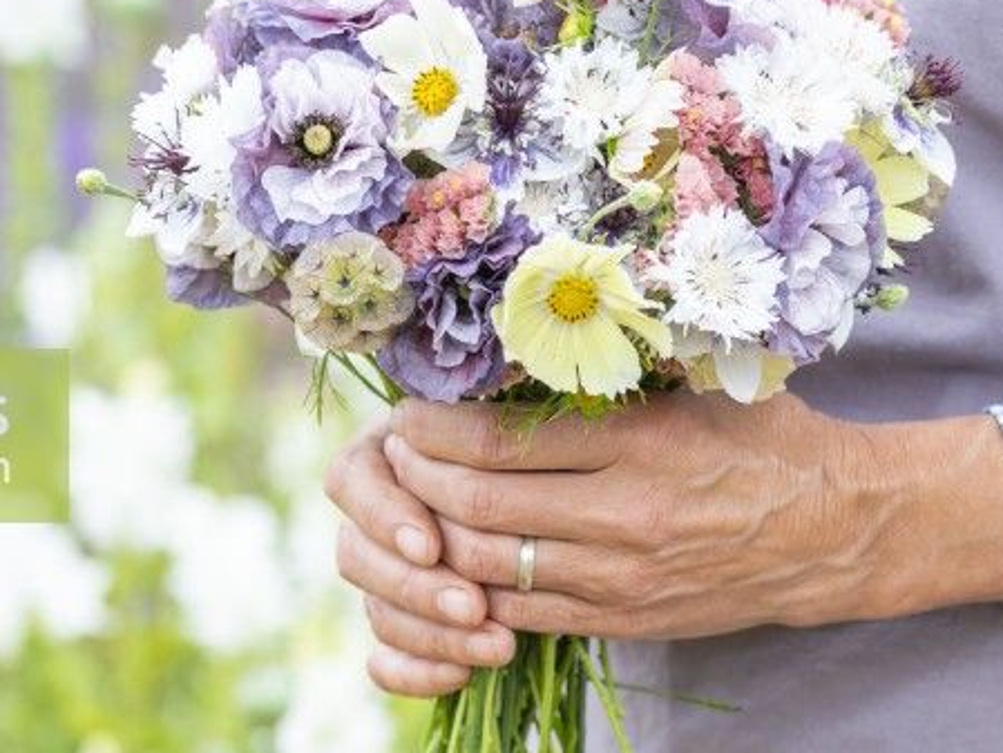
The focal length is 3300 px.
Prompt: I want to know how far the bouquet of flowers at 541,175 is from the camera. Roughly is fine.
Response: About 91 cm.

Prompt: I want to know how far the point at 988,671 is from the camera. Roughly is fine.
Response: About 103 cm.

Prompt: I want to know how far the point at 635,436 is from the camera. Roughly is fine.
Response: About 97 cm.

